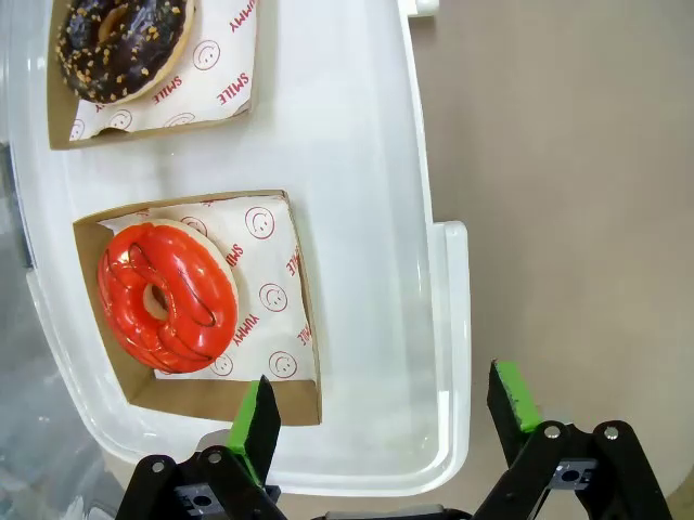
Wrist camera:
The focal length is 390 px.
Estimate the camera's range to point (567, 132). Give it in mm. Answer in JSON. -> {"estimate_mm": 178}
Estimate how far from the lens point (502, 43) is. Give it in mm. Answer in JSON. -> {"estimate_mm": 169}
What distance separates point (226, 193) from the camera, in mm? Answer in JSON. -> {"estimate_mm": 192}
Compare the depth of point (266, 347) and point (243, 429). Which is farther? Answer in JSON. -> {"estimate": "point (266, 347)"}
